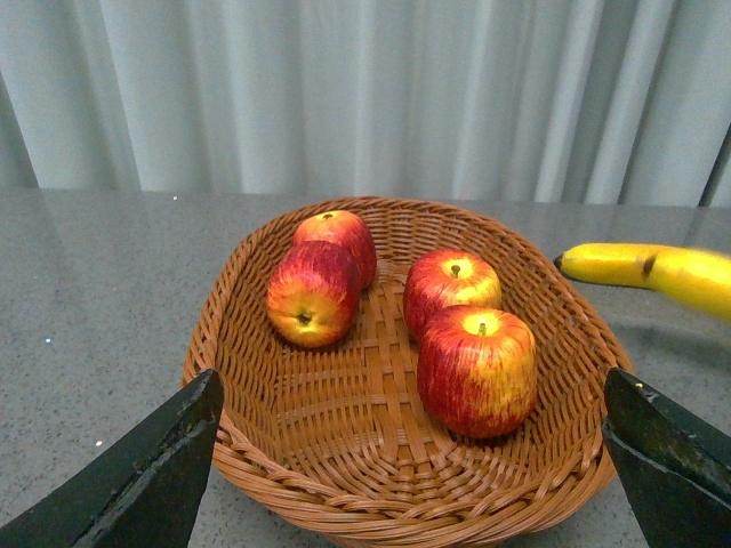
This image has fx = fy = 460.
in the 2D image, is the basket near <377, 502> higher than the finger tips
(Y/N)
N
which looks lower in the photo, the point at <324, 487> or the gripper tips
the point at <324, 487>
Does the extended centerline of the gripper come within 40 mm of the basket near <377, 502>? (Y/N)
N
